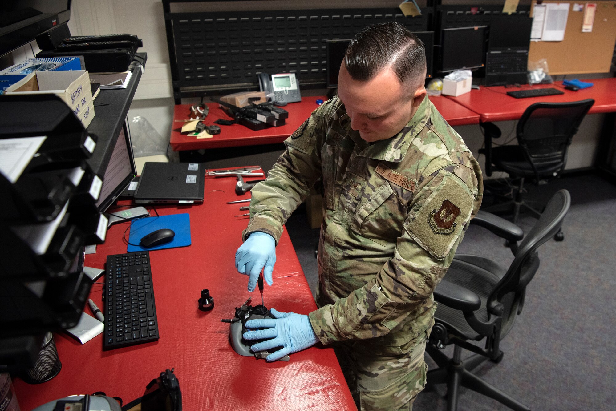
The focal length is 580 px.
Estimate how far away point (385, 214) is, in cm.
185.3
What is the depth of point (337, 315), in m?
1.825
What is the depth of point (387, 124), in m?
1.745
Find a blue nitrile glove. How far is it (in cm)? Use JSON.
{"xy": [281, 333], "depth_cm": 180.6}
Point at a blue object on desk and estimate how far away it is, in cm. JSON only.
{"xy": [157, 224], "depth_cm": 251.5}
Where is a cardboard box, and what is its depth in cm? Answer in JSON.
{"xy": [61, 88], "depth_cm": 185.2}
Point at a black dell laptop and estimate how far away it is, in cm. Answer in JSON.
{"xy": [170, 183], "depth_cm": 278.0}
